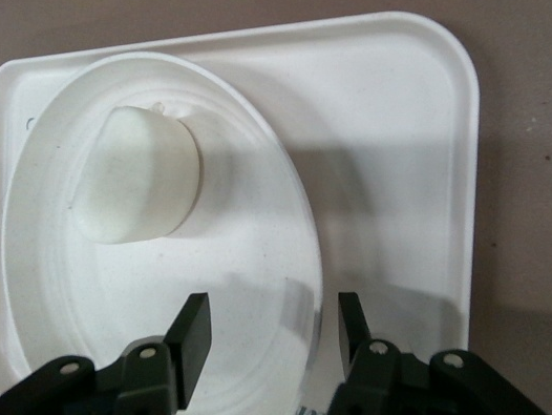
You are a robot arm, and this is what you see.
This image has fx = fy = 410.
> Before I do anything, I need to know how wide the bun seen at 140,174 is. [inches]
Somewhere near 2.1 inches.
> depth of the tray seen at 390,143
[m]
Maybe 0.167 metres.
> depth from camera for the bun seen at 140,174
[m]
It's about 0.171 metres away.
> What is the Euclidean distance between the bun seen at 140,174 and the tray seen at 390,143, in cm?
About 10.5 centimetres, straight-line.
